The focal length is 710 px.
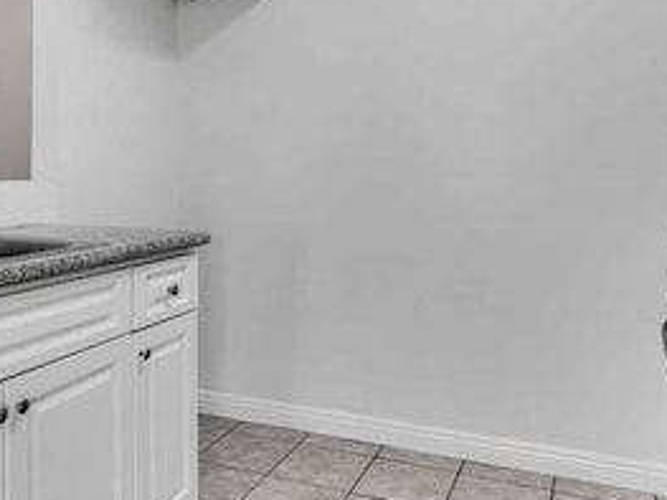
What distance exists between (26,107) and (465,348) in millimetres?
1942

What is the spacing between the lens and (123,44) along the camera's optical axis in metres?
2.68

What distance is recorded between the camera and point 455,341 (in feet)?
9.20

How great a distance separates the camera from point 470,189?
2.72m

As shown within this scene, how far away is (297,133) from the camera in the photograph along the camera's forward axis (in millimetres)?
2918

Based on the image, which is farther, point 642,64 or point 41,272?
point 642,64

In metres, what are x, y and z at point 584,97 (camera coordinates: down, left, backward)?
(-0.54, -0.86, -2.55)

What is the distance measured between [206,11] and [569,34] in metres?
1.48

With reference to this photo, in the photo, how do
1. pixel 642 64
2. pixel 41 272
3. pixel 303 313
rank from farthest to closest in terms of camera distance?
pixel 303 313, pixel 642 64, pixel 41 272

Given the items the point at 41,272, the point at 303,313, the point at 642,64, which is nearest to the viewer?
the point at 41,272

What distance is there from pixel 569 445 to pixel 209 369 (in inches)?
57.1

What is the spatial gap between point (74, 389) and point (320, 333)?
146cm

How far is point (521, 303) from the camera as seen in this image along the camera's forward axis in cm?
270

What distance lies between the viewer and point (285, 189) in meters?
2.97

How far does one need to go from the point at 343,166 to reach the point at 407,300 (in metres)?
0.58

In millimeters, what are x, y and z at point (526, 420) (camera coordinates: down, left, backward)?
(591, -673, -2756)

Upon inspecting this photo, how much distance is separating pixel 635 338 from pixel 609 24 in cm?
108

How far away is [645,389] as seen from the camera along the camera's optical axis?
261 cm

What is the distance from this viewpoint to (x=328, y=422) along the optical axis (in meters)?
3.01

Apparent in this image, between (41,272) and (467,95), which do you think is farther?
(467,95)

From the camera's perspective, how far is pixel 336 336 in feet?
9.72

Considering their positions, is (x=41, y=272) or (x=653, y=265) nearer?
(x=41, y=272)

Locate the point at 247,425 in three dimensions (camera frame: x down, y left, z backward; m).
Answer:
(0.73, 0.38, -3.10)
